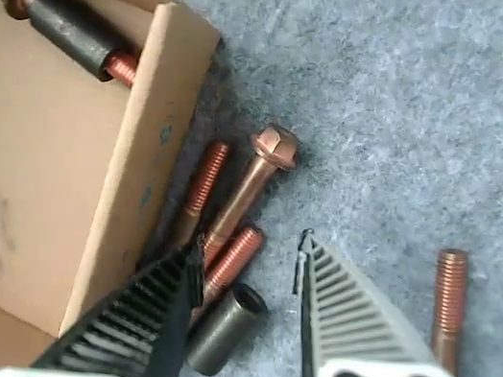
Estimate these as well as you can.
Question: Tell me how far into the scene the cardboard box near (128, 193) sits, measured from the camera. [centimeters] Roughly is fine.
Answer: 13

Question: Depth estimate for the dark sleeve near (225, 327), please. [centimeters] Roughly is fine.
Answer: 16

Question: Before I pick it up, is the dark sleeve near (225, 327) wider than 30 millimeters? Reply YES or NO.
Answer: NO.

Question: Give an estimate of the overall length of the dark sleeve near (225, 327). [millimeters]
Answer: 38

